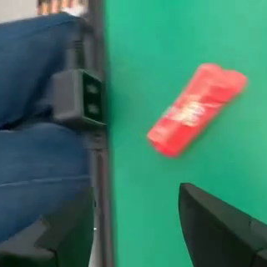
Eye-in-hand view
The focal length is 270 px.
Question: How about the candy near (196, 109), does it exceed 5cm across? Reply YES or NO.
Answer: NO

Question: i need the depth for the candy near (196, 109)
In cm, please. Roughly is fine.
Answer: Approximately 21cm.

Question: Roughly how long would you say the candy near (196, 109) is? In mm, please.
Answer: I'd say 84mm.

